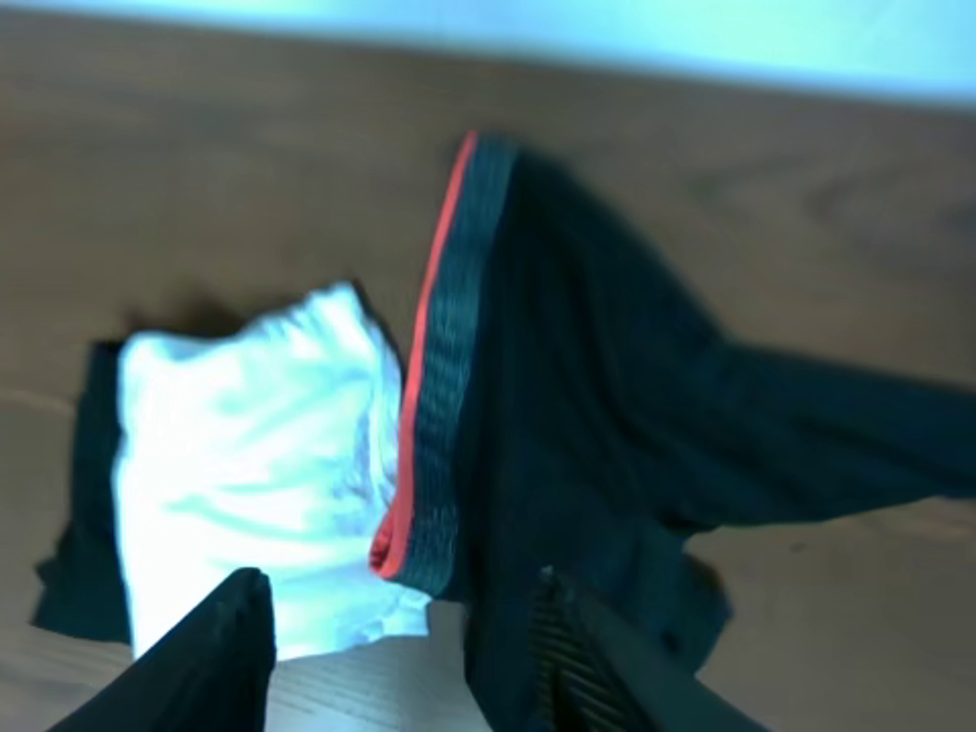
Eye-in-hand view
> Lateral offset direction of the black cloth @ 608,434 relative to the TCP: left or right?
right
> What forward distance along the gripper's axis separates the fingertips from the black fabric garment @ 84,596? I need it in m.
0.243 m
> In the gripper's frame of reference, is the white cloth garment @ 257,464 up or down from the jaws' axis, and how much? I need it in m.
0.170 m down
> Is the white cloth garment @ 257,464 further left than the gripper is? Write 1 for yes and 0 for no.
1
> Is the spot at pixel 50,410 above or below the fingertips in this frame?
above
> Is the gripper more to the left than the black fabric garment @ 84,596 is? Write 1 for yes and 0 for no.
0
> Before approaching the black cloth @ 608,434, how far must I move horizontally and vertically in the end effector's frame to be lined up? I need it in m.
0.147 m right, 0.179 m down
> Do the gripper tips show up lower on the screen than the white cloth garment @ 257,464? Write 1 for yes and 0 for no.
1
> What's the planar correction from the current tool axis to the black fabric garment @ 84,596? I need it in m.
0.205 m left, 0.248 m down
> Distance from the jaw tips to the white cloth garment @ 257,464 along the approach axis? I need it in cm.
27.9 cm
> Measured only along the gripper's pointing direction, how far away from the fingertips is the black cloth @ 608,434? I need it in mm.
330 mm
